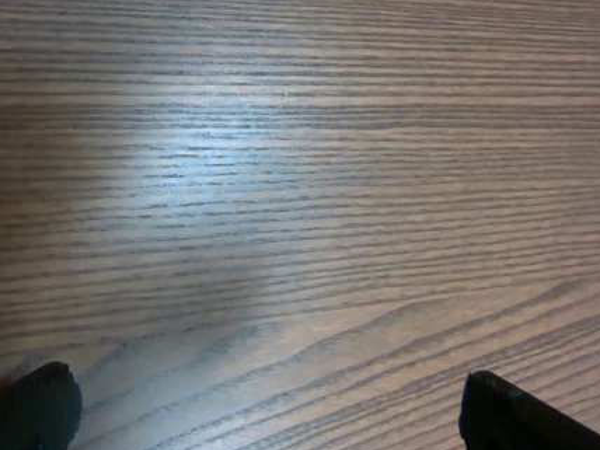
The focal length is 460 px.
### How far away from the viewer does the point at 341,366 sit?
about 8.3 in

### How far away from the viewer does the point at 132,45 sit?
about 6.4 in

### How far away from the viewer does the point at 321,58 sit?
about 7.5 in

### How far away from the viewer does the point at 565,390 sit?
about 10.6 in

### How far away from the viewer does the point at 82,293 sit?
about 6.5 in

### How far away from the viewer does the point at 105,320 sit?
about 6.7 in

